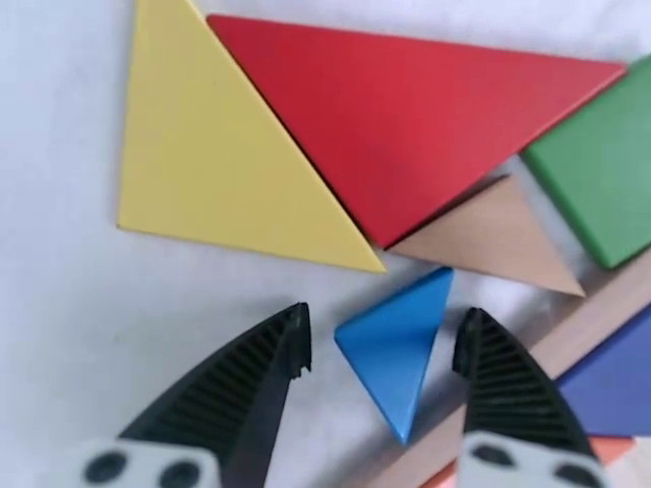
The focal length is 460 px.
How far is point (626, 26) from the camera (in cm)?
10.3
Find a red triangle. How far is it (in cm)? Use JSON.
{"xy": [407, 113], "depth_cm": 10.2}
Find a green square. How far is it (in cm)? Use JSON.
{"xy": [600, 173], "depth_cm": 10.1}
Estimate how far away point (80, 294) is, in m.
0.124
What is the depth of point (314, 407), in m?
0.125
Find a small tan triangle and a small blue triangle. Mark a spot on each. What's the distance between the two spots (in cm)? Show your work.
Small tan triangle: at (488, 239), depth: about 10.5 cm
Small blue triangle: at (402, 341), depth: about 11.2 cm
Offset in the image plane: about 3.1 cm
Depth offset = 11.2 - 10.5 = 0.7 cm
Straight-line distance = sqrt(offset in the image plane^2 + depth offset^2) = sqrt(3.1^2 + 0.7^2) = 3.2 cm
